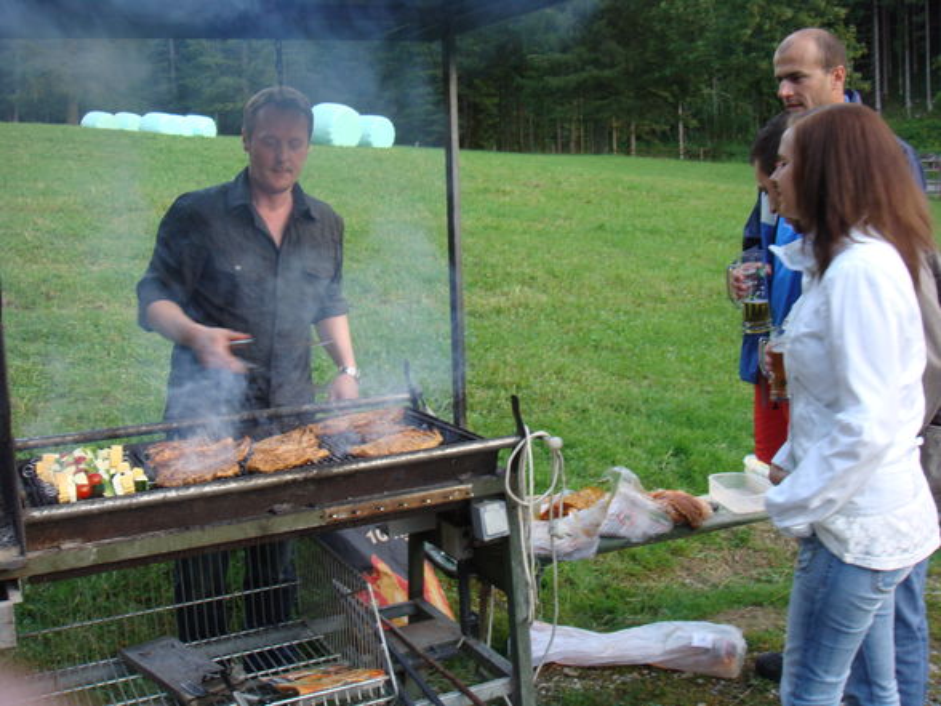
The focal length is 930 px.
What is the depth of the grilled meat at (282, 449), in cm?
288.7
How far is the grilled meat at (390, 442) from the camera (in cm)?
297.7
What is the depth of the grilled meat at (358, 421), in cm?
333.2
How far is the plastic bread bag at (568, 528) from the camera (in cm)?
378.3
